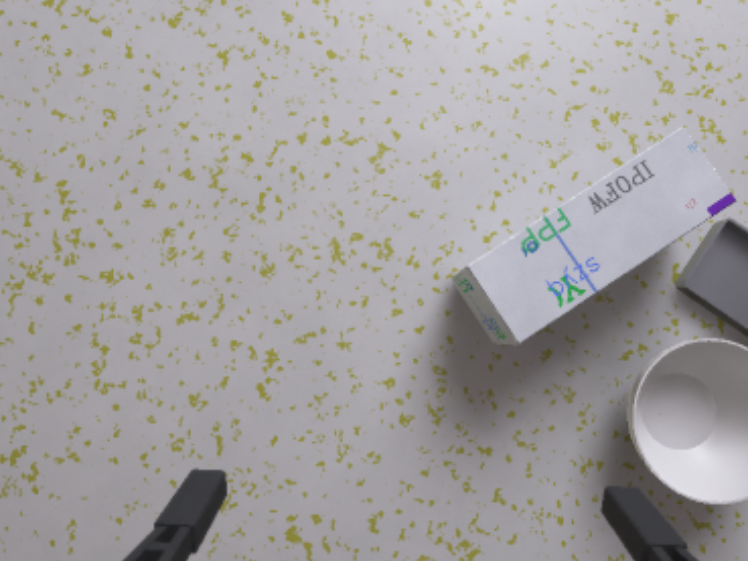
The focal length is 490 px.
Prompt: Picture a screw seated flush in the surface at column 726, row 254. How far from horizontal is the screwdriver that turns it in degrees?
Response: 90

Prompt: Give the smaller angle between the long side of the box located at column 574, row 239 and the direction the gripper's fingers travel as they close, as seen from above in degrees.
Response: 35

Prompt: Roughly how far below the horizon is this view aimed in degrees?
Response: 83

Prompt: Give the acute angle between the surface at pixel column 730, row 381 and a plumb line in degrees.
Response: 42

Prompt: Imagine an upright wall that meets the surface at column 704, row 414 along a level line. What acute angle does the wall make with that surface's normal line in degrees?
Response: 0

